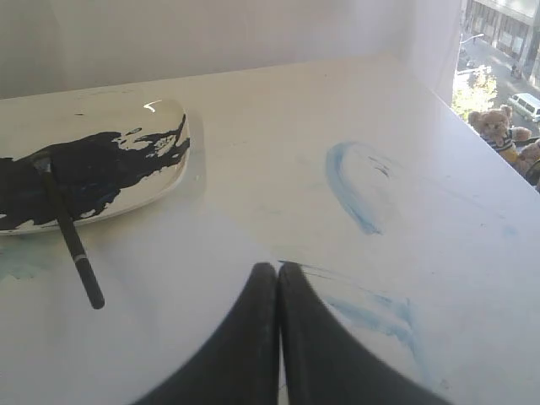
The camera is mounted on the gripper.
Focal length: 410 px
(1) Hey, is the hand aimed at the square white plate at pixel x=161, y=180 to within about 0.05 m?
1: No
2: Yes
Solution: 1: No
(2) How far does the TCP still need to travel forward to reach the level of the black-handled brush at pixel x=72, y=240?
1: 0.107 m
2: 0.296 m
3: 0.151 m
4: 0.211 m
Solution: 4: 0.211 m
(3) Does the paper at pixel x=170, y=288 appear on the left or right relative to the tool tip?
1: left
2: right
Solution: 1: left
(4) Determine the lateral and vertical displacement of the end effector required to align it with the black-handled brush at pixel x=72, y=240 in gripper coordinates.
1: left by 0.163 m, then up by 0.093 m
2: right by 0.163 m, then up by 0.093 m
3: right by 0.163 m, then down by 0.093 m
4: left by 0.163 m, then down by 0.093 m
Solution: 4: left by 0.163 m, then down by 0.093 m
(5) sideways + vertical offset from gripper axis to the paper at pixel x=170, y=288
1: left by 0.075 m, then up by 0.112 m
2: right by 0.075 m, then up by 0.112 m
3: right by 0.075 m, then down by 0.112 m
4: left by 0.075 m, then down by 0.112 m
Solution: 4: left by 0.075 m, then down by 0.112 m
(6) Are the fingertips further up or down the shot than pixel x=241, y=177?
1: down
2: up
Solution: 1: down
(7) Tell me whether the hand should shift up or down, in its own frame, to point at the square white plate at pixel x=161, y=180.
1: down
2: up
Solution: 1: down
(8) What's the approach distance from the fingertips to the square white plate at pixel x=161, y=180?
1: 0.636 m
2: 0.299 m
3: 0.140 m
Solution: 2: 0.299 m
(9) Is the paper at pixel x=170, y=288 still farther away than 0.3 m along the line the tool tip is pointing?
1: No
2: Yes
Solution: 1: No
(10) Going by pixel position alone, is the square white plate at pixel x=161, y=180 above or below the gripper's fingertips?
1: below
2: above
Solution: 2: above
